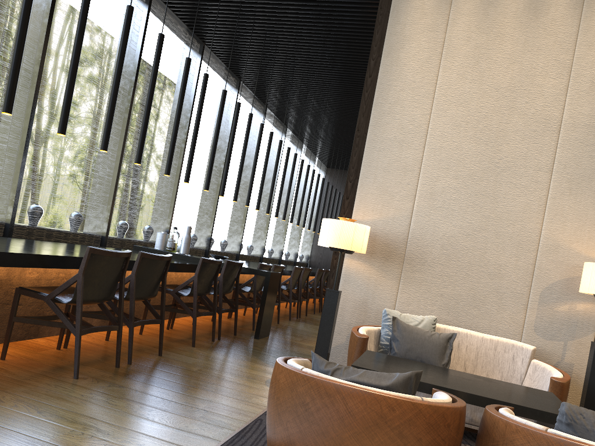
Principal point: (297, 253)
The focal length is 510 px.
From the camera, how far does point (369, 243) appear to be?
4.20m

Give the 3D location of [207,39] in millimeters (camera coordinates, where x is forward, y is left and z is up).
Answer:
(7733, 1358, 3214)

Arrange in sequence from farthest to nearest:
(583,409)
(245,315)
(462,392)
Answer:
(245,315) → (462,392) → (583,409)

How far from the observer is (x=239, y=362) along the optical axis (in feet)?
14.6

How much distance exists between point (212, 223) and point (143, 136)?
14.8ft

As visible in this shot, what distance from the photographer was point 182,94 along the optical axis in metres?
5.42

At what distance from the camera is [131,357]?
12.3 feet

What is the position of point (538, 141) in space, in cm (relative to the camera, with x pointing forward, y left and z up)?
(390, -183, 85)

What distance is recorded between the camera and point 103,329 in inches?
138

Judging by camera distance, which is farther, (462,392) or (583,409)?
(462,392)

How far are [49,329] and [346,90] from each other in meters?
6.47

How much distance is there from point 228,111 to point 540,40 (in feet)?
20.9

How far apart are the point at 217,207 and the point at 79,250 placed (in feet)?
16.9

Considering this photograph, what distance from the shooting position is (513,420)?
1.80 meters

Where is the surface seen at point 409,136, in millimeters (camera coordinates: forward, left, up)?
(4157, -909, 944)

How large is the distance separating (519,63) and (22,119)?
455 cm

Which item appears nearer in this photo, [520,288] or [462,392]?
[462,392]

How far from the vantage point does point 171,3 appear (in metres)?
6.75

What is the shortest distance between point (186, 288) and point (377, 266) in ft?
6.72

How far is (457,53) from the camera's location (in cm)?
409

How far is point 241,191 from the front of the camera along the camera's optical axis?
34.4 feet

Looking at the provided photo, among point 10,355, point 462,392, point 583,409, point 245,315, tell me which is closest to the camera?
point 583,409

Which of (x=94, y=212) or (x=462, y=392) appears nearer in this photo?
(x=462, y=392)
